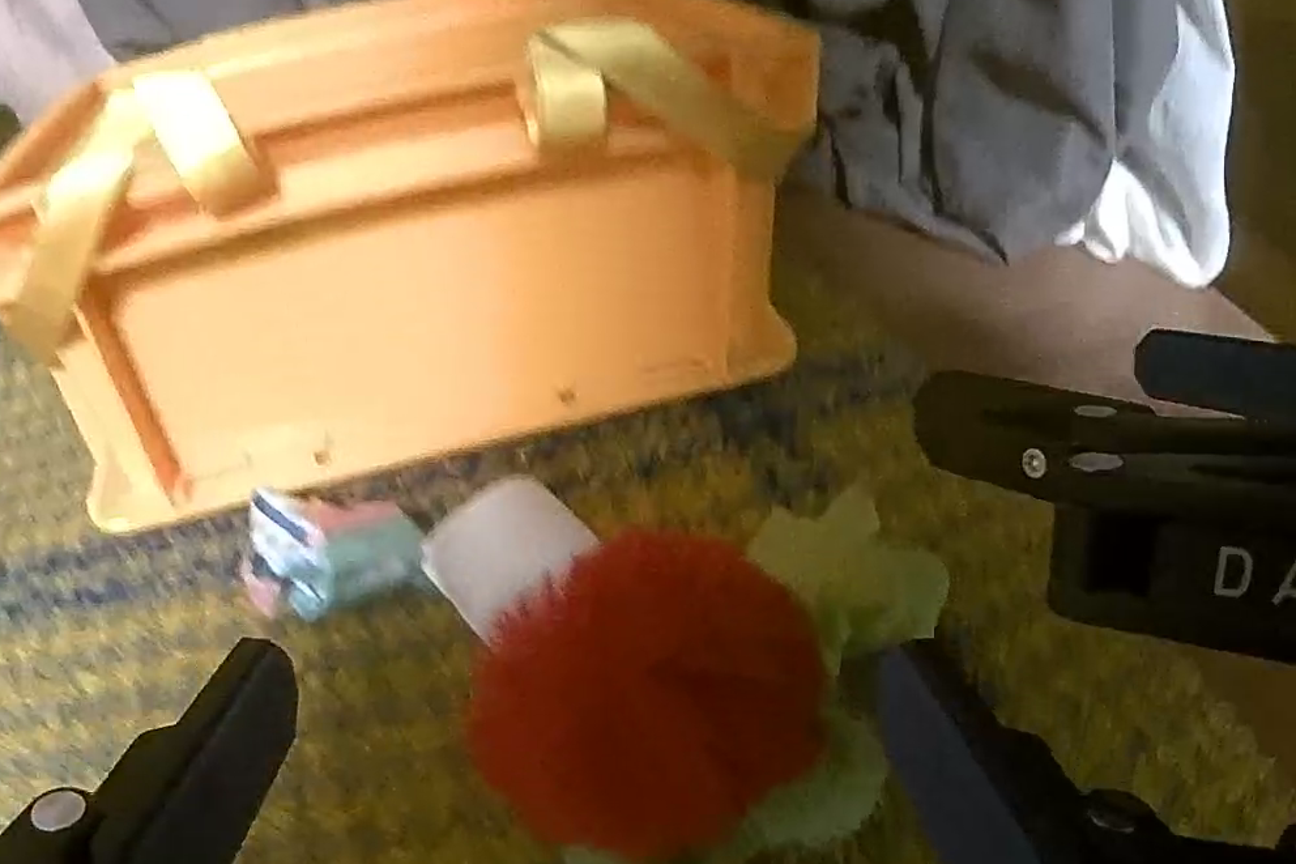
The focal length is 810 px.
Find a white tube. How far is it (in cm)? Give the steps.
Location: (511, 547)
Endpoints: (447, 598), (556, 498)
Apparent span = √((556 − 447)² + (598 − 498)²) = 148 px
Real span ≈ 4.2 cm
Distance from the camera = focal length × real span ÷ apparent span = 810 × 4.2 ÷ 148 = 23.0 cm
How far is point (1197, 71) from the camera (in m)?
0.332
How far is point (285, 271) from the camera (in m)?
0.238
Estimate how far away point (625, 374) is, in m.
0.309
